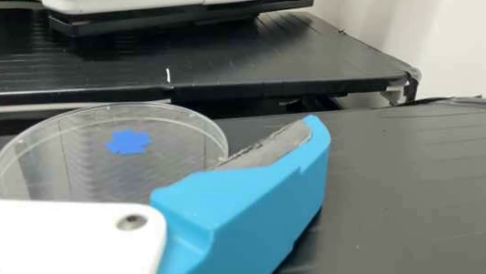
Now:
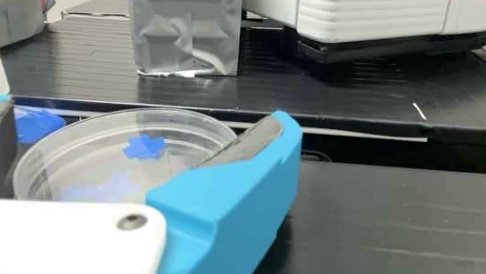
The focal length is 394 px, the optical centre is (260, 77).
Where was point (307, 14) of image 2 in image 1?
out of view
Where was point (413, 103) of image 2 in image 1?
[166, 68]
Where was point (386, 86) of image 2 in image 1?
[149, 56]
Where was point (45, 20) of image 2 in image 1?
out of view
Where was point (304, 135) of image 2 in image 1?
[41, 112]
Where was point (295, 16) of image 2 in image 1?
out of view
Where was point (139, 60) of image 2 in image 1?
out of view
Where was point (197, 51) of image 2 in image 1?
out of view
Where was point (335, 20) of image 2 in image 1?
out of view
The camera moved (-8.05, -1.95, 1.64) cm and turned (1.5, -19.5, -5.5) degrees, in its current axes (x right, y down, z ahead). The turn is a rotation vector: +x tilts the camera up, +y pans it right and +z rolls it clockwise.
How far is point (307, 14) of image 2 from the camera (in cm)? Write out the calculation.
Same point in image 1: out of view, so can't triangulate
Estimated depth: about 31.7 cm
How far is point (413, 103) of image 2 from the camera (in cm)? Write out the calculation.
Same point in image 1: (166, 68)
Lens distortion: small
With the camera's turn undone = (166, 68) rotated by (-1.5, 19.5, 5.5) degrees = (303, 76)
Parallax in x = 303 - 413 = -110 px
Pixels from centre = 303 - 260 = 43 px
Depth = (focal length * move right - pixels from centre * move ahead) / parallax = (394 * (-8.05) - 43 * 1.64) / (-110) = (-3171.7 - 70.52) / (-110) = -3242.22 / (-110) = 29.5 cm
